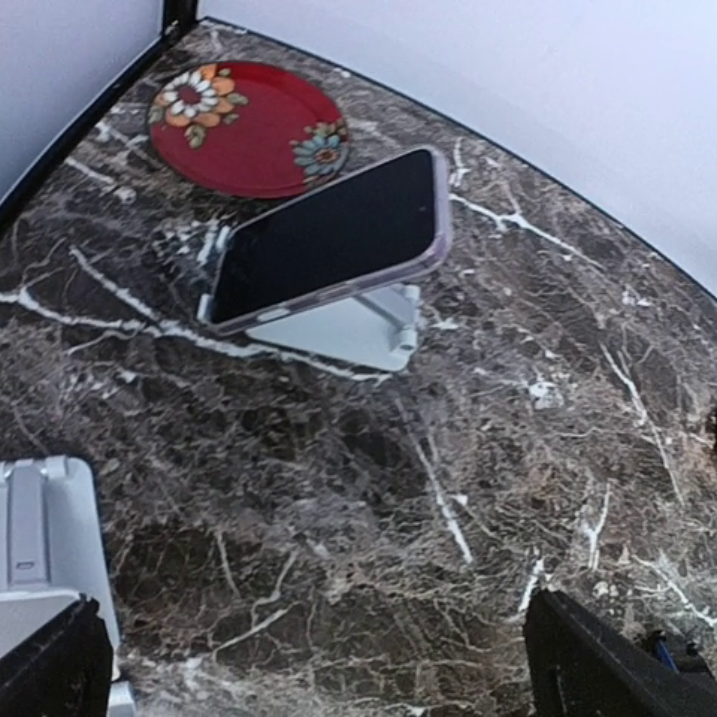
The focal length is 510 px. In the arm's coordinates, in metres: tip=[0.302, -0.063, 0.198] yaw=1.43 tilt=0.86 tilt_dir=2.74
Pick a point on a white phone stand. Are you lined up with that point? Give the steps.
White phone stand: at (366, 329)
Spot straight below the gripper: (220, 589)
Gap right in the image ≈ 0.085 m
Gap up in the image ≈ 0.160 m
Image right, in the arm's axes = (cos(yaw), sin(yaw)) = (cos(1.43), sin(1.43)) = (0.140, 0.990)
Image up, in the arm's axes = (-sin(yaw), cos(yaw)) = (-0.990, 0.140)
Move = gap right × image right + gap up × image up = 0.085 × (0.140, 0.990) + 0.160 × (-0.990, 0.140) = (-0.147, 0.107) m
Goal = tip + move = (0.302, -0.063) + (-0.147, 0.107) = (0.155, 0.044) m
Length of the move = √((-0.147)² + 0.107²) = 0.182 m
Lined up (within 0.02 m)? 0.182 ≥ 0.02, so no
